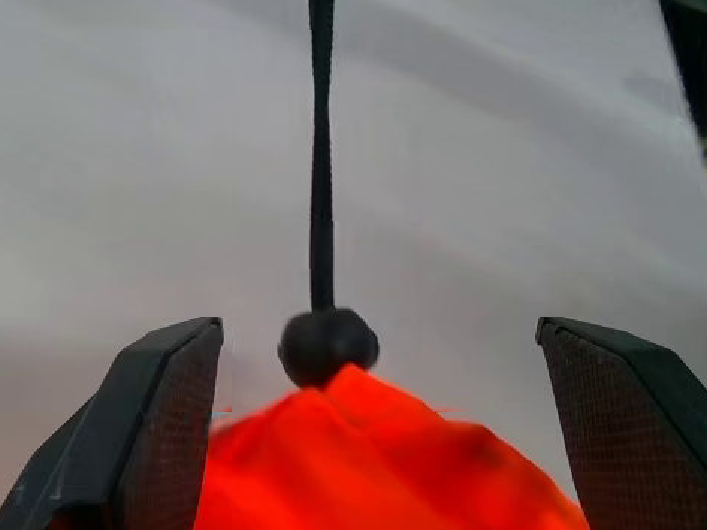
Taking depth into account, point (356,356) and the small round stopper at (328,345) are 0.6cm apart.
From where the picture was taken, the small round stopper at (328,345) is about 10.9cm away.
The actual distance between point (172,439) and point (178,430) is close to 0.3cm.
